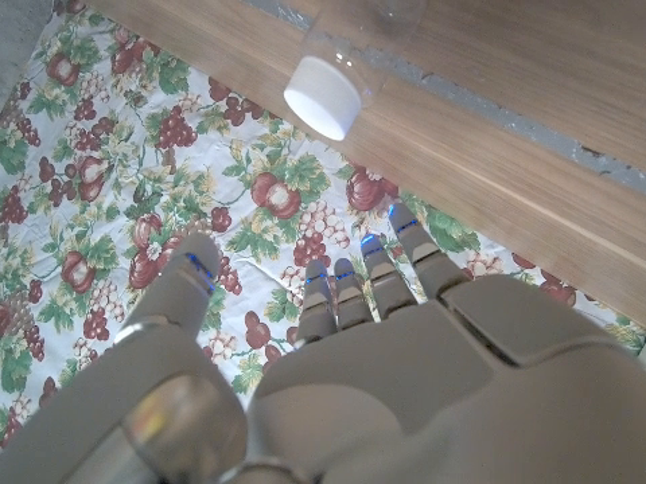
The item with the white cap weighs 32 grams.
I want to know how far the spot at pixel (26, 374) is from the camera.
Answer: 0.608 metres.
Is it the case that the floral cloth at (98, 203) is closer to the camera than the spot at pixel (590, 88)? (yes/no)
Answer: No.
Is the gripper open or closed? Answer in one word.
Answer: Open
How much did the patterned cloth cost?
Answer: I can't tell the cloth's price from the photo.
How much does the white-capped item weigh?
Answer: The white-capped item weighs 32 grams.
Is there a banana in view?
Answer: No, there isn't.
